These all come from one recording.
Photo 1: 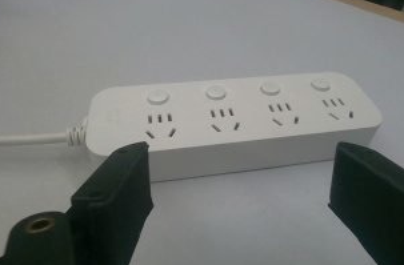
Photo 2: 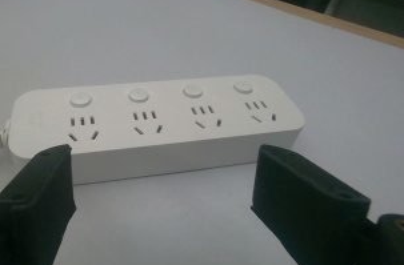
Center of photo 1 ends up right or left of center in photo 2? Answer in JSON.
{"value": "left"}

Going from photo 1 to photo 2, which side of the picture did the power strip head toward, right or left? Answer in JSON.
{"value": "left"}

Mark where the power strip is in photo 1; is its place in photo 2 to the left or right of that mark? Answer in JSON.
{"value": "left"}

